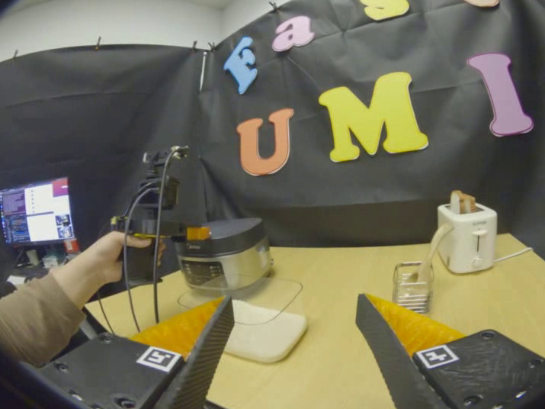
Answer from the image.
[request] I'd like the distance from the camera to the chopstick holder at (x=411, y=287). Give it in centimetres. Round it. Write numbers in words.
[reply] forty centimetres
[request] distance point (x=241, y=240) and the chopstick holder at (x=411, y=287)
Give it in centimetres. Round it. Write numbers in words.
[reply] forty-one centimetres
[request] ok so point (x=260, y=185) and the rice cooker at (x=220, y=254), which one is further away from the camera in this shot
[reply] point (x=260, y=185)
